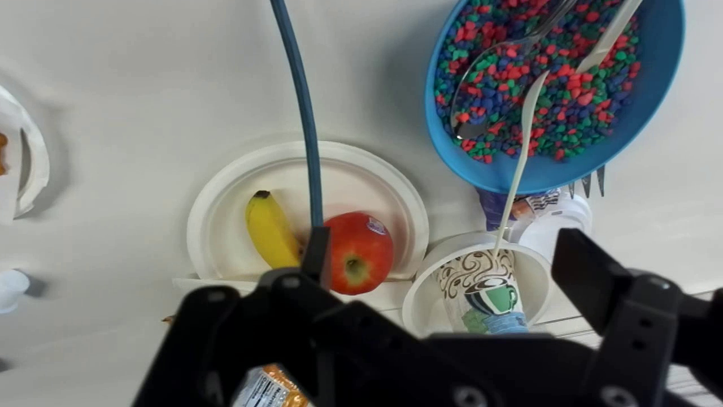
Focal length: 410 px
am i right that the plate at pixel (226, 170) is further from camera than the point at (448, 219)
no
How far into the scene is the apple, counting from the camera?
Looks like 35.0 centimeters.
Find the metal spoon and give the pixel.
(531, 42)
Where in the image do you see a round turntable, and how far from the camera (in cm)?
I can't find the round turntable in this picture.
